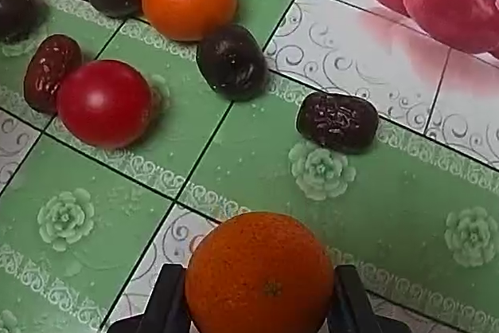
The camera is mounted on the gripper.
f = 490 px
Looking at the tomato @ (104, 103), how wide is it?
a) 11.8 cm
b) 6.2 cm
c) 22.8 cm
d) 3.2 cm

d)

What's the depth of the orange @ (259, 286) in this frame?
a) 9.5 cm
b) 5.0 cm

a)

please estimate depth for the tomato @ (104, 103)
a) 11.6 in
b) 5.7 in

b)

